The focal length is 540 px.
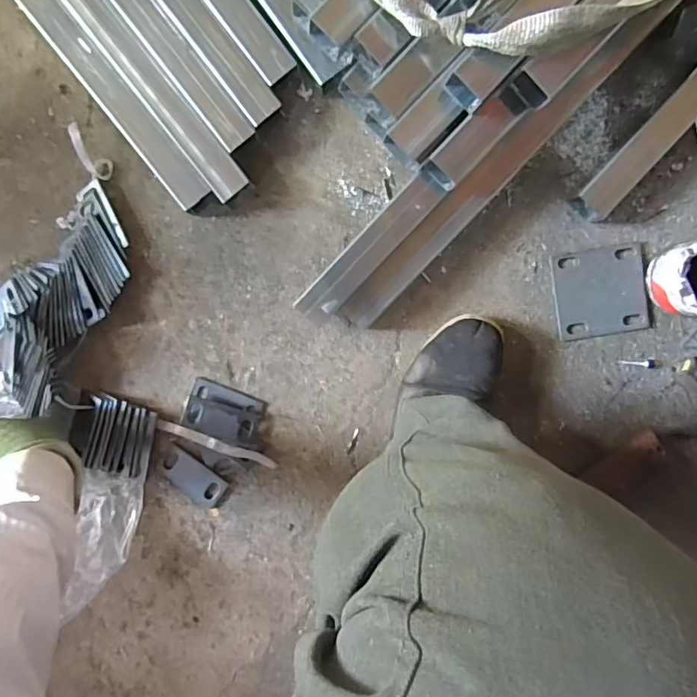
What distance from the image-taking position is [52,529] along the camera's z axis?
441mm

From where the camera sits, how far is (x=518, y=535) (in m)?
0.17

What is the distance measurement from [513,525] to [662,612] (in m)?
0.05

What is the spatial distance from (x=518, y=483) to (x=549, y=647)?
6.0cm

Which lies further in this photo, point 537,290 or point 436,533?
point 537,290

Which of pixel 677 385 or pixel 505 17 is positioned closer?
pixel 505 17

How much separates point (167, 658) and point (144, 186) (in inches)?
23.64

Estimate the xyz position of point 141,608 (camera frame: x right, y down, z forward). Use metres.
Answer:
(-0.266, 0.334, 0.692)

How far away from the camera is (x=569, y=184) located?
0.64m

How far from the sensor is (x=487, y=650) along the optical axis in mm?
154

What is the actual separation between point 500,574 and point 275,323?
0.52m

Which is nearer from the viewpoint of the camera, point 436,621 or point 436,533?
point 436,621

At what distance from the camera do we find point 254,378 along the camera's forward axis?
66.8cm

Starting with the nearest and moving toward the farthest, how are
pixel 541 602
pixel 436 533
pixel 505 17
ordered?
pixel 541 602 → pixel 436 533 → pixel 505 17

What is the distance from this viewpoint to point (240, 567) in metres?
0.69

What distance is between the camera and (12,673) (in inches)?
12.54

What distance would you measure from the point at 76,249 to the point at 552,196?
1.869 ft

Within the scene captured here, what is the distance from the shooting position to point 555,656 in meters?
0.15

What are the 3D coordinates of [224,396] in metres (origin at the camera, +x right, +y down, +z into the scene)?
(-0.152, 0.059, 0.663)

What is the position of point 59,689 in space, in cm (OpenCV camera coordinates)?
(-37.7, 44.5, 70.3)

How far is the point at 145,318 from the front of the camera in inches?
26.21

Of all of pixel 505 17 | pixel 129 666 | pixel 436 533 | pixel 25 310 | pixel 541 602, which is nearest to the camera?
pixel 541 602

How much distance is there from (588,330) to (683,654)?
553 millimetres
